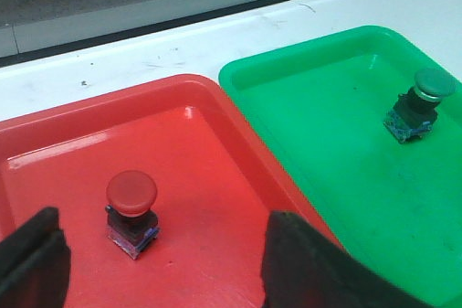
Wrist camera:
**Question:** Where would the red cap @ (131, 192) land, top or bottom, once the image is given a quarter-turn counterclockwise?
**Answer:** bottom

**Question:** Which side of the red cap @ (131, 192) would you tap to send it away from the middle of the picture, right or left?
**Answer:** right

